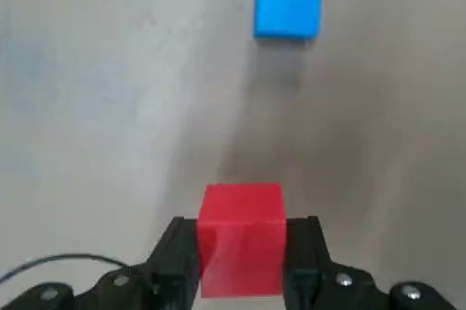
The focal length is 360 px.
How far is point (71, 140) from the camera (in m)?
0.227
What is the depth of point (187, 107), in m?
0.231
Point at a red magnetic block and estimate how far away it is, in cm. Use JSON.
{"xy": [240, 239], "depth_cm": 12.7}
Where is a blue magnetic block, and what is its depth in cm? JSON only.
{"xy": [287, 2], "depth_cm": 19.5}
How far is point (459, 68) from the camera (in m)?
0.246
